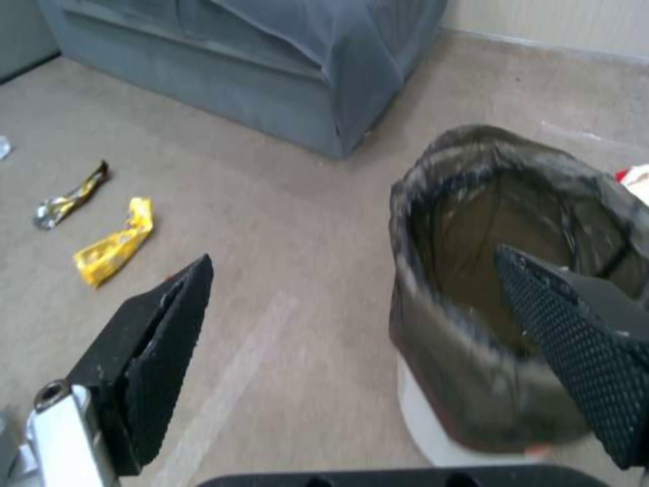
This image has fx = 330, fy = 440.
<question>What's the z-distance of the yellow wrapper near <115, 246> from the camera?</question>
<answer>69.6 cm</answer>
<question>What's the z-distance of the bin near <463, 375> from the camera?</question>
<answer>28.3 cm</answer>
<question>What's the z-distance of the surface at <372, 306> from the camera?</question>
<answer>61.0 cm</answer>
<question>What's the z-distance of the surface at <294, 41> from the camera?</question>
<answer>69.0 cm</answer>
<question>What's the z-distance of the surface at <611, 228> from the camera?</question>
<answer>34.1 cm</answer>
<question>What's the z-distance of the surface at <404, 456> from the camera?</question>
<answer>45.9 cm</answer>
